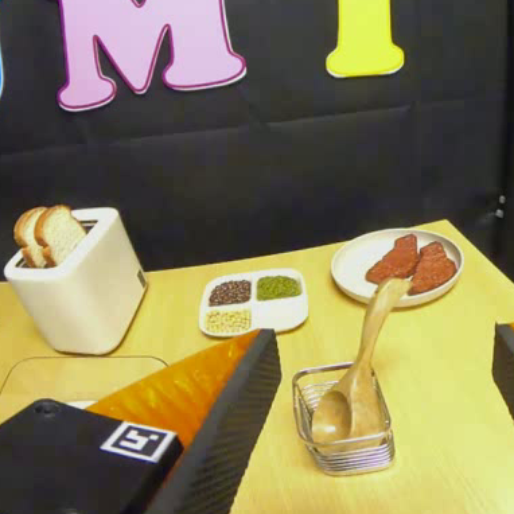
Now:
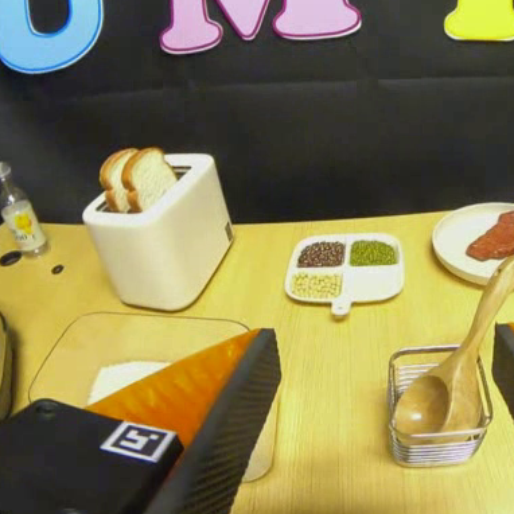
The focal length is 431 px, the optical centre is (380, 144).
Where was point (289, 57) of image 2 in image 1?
[181, 107]
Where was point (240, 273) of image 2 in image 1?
[157, 316]
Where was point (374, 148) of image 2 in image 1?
[269, 187]
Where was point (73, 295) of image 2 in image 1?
[9, 346]
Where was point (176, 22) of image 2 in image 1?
[72, 79]
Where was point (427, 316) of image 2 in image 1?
[333, 339]
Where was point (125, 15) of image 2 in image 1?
[25, 73]
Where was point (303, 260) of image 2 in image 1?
[213, 299]
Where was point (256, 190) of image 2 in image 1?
[161, 237]
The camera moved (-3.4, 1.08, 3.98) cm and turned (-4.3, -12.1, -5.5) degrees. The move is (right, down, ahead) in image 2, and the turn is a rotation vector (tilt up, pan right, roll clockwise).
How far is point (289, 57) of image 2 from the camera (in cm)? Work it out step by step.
Match in image 1: (181, 107)
Lens distortion: too large to triangulate
Depth by eye ≈ 72.5 cm
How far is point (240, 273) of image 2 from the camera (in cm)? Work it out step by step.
Match in image 1: (157, 316)
Lens distortion: too large to triangulate
Depth by eye ≈ 58.2 cm
